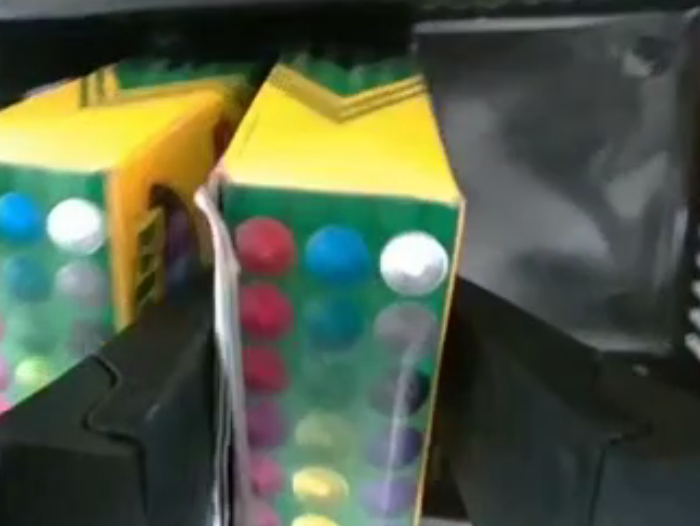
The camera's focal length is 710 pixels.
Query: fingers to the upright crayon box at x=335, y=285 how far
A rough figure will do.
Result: 3 cm
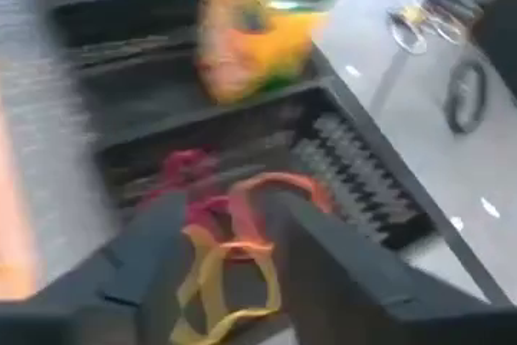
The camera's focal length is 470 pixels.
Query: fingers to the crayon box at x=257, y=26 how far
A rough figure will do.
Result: 19 cm
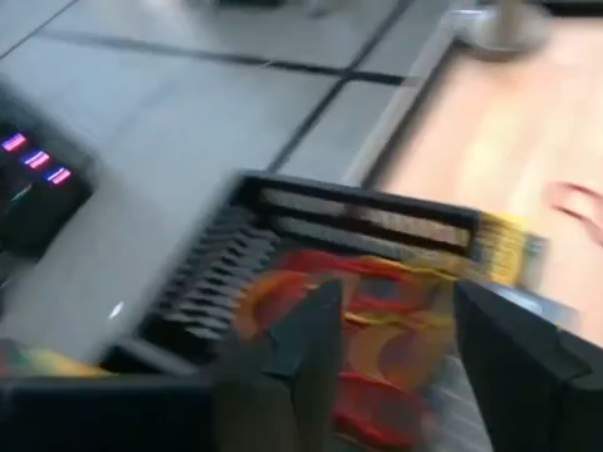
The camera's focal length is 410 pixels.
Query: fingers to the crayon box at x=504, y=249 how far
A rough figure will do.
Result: 26 cm
